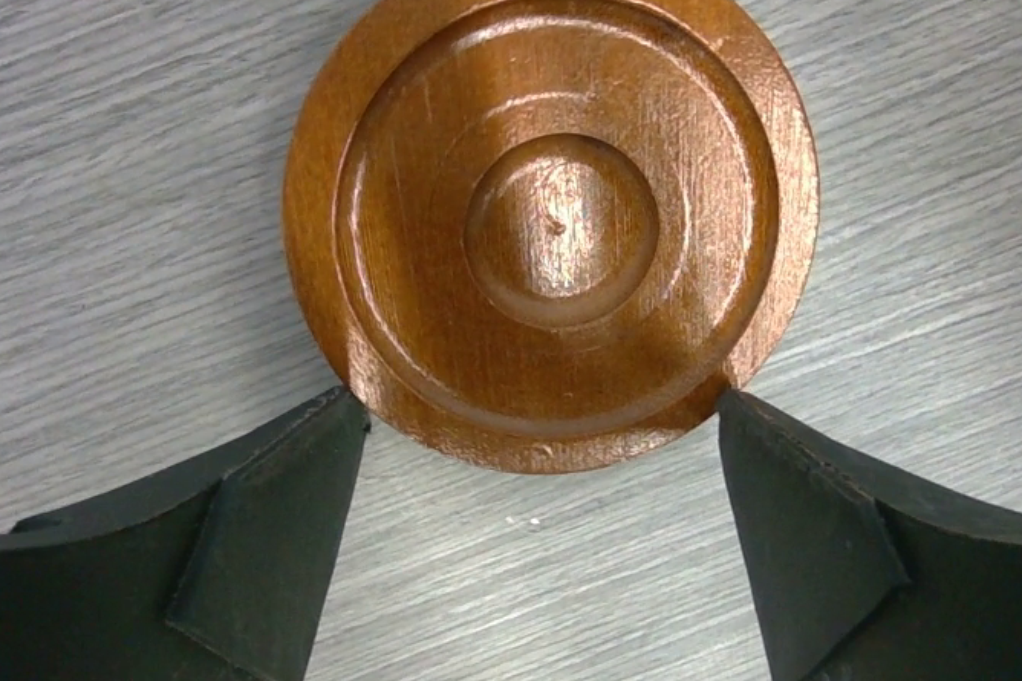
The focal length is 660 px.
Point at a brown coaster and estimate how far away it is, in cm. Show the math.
Pixel: (551, 185)
Endpoints: (283, 211), (816, 211)
Size in pixels = 816 - 283 = 533 px
Actual size ~ 10.1 cm
Distance from the camera = focal length * actual size / size in pixels = 660 * 10.1 / 533 = 12.5 cm
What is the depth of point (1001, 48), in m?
0.143
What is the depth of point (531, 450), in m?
0.136
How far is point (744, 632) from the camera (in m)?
0.189
